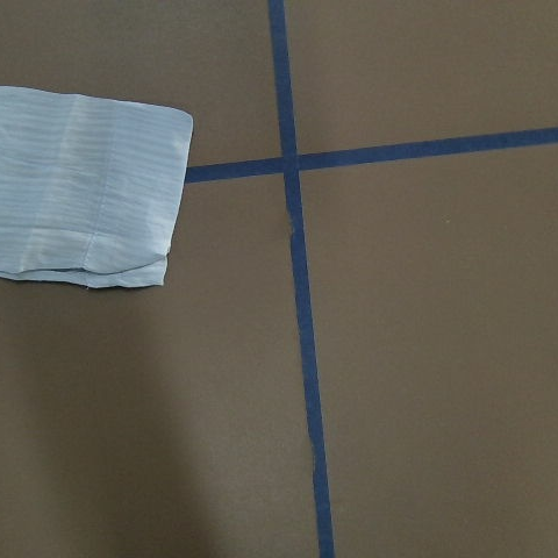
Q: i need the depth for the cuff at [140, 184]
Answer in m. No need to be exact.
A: Approx. 0.34 metres
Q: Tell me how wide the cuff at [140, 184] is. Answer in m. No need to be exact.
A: Approx. 0.05 metres
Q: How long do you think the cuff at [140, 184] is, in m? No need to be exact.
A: Approx. 0.11 metres
